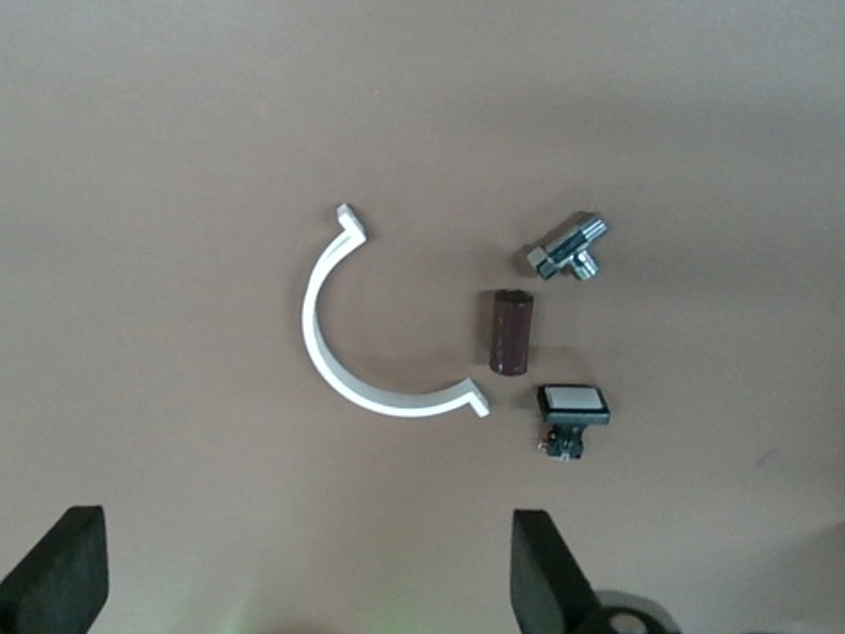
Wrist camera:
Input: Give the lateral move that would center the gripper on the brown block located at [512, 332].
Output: Right: 5in
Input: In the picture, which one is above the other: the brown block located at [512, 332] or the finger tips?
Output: The brown block located at [512, 332]
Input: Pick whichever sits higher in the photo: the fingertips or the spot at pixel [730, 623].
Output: The fingertips
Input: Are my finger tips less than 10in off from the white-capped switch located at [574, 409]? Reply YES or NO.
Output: NO
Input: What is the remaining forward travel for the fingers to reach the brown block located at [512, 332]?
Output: 14in
